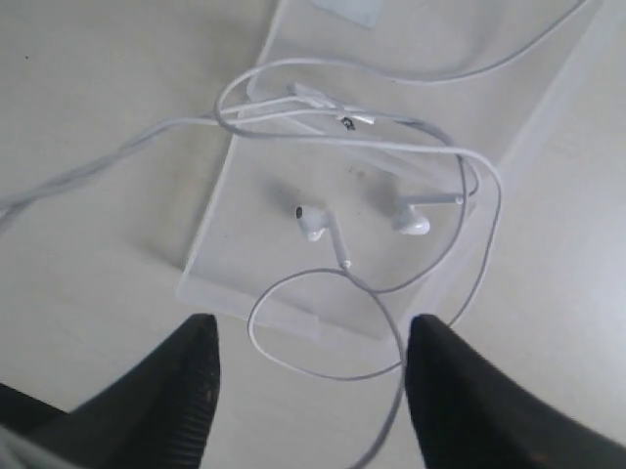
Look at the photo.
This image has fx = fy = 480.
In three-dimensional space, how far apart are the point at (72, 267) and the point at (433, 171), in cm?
17.5 cm
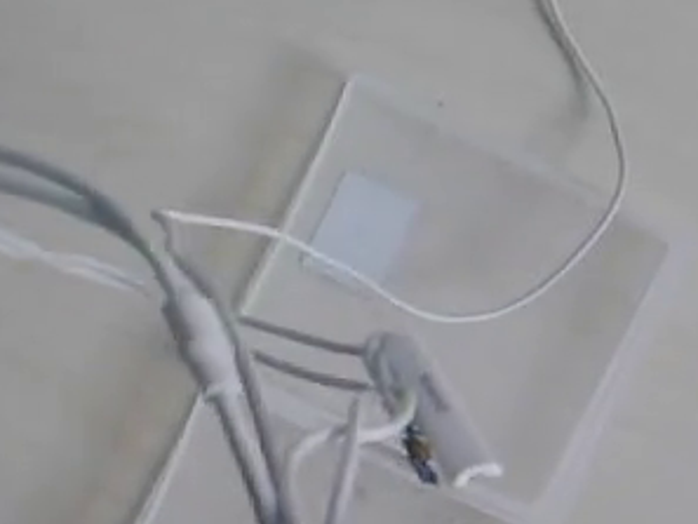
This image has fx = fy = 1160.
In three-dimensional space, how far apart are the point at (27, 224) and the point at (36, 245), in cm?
0.7 cm
